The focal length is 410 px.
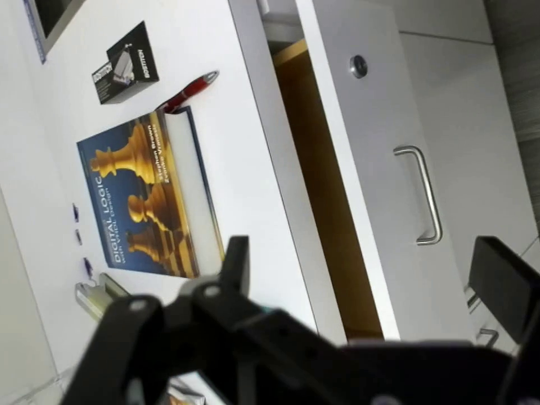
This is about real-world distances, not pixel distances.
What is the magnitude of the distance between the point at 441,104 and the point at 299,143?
0.370 m

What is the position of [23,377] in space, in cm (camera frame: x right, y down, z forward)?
(-43.5, 31.0, 74.2)

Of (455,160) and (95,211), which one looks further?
(455,160)

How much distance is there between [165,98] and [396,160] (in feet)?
0.908

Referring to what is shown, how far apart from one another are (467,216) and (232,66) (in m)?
0.513

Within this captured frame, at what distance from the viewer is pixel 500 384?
81 mm

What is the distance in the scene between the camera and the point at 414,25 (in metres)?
0.675

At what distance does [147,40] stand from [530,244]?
94.3cm

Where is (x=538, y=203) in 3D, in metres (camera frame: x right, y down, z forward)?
(0.660, 0.002, 0.998)

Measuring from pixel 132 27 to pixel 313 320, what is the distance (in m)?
0.402

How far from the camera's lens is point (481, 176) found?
79.5 centimetres

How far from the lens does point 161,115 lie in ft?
1.458

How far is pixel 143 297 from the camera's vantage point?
0.111 metres

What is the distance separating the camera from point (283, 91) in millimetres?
463

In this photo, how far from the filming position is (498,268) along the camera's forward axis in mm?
138

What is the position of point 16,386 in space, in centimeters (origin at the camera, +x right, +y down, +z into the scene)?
(-44.3, 32.2, 73.3)

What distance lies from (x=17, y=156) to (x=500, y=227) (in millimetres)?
949

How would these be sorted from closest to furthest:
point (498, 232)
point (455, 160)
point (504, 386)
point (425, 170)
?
point (504, 386), point (425, 170), point (455, 160), point (498, 232)

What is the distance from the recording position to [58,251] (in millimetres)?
804

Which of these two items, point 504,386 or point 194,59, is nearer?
point 504,386

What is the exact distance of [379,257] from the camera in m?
0.397

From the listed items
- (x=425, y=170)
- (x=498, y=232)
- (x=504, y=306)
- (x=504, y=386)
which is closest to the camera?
(x=504, y=386)
